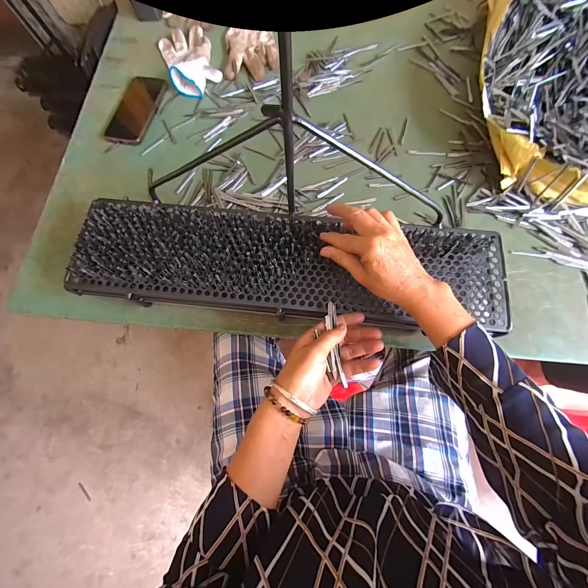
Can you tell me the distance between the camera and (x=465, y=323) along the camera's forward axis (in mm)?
275

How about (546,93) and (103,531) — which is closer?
(546,93)

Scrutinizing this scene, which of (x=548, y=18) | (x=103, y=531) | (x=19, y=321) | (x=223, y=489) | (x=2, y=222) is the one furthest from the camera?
(x=2, y=222)

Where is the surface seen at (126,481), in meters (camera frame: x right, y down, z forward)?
(-0.572, 0.640, 0.921)

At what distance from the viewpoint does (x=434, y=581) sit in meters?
0.22

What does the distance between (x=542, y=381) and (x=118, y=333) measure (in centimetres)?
148.2

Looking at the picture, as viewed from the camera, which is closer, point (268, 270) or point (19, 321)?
point (268, 270)

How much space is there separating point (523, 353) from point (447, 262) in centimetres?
18.6

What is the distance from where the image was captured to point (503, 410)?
0.830 ft

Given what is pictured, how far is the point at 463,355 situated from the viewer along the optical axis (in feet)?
0.89

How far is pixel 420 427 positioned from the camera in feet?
1.38

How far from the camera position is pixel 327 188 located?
0.49 m

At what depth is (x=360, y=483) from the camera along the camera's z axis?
33.6cm

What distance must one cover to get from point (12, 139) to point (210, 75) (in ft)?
4.38

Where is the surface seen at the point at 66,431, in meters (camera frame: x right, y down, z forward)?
(-0.816, 0.494, 0.968)

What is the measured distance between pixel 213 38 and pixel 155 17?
5.83 inches

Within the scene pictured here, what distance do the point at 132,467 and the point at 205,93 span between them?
1.14 m

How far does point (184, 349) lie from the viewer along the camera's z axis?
101.6cm

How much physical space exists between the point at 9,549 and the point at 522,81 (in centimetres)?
189.1

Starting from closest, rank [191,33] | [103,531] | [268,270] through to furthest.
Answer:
[268,270]
[191,33]
[103,531]

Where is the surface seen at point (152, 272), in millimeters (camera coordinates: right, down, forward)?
(-195, -29, 373)

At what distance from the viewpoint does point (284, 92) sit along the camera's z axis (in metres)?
0.23

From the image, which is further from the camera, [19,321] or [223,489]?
[19,321]
